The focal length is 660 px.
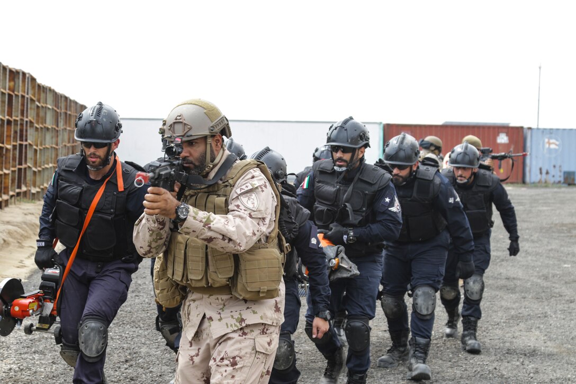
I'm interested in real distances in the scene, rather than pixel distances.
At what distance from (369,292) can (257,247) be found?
2.21 meters

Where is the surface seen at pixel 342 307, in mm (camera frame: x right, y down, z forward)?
(460, 970, 5512)

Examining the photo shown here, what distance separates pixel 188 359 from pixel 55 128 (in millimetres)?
19072

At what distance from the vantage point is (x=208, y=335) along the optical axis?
334cm

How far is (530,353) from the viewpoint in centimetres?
667

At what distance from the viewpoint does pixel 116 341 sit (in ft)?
22.4

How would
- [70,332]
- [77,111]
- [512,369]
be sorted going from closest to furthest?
[70,332] < [512,369] < [77,111]

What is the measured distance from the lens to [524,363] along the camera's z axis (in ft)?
20.7

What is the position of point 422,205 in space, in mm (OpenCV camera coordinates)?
(1289, 127, 6301)

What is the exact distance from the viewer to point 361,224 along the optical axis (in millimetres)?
5523

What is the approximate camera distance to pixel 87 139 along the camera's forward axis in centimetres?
471

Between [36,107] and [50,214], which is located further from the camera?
[36,107]

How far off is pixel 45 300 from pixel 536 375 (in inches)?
168

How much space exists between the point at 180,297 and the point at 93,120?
5.90 feet

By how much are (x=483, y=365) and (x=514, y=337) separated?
1.22 meters

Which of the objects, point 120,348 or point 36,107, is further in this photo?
point 36,107

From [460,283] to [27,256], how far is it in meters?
7.60

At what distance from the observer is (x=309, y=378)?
19.0ft

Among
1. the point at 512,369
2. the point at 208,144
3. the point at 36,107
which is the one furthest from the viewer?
the point at 36,107

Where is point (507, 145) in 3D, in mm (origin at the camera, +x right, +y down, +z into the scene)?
(12270, -2599, 36594)

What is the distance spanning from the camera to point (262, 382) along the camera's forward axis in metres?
3.39

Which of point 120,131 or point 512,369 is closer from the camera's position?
point 120,131

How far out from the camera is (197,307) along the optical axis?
3408mm
